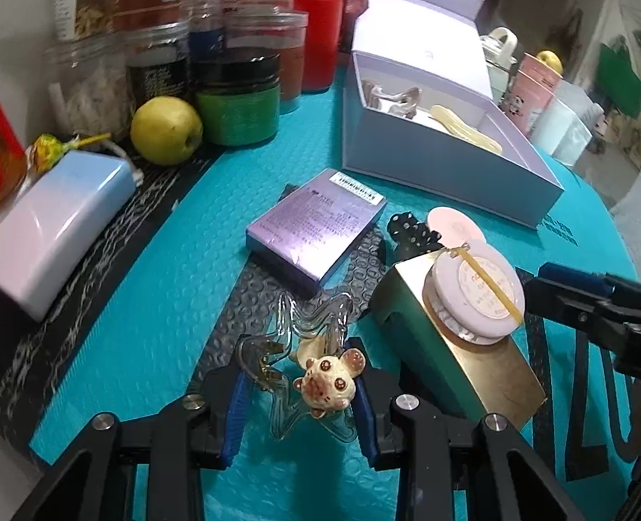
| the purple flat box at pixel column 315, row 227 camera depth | 17.4 cm |
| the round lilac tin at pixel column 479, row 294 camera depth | 12.2 cm |
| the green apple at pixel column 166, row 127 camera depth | 18.2 cm |
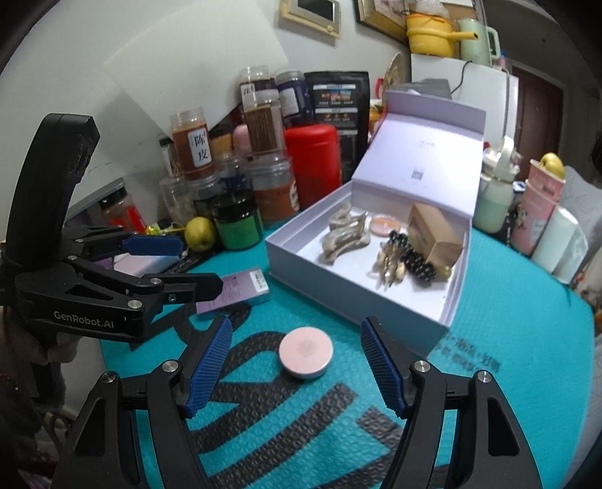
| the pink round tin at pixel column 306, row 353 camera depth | 19.8 cm |
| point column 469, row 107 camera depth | 28.5 cm |
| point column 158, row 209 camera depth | 41.5 cm |
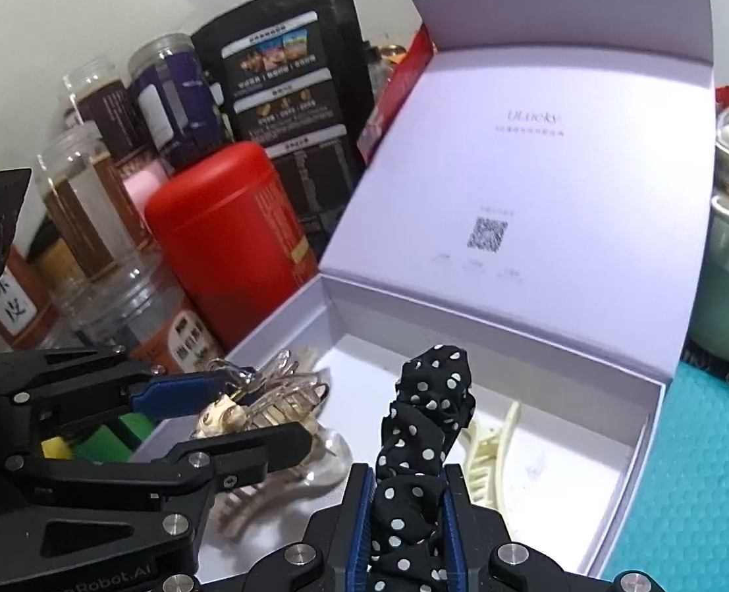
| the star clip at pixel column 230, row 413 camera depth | 13.2 cm |
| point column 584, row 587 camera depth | 5.6 cm |
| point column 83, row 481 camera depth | 8.4 cm |
